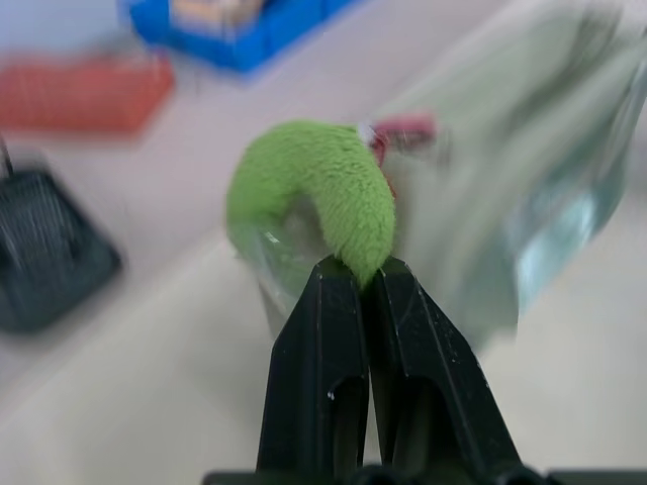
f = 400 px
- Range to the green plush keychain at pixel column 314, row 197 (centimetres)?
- 9.4 cm.
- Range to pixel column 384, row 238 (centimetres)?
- 8.5 cm.
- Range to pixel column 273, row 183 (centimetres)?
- 10.4 cm.
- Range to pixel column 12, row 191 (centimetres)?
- 35.1 cm.
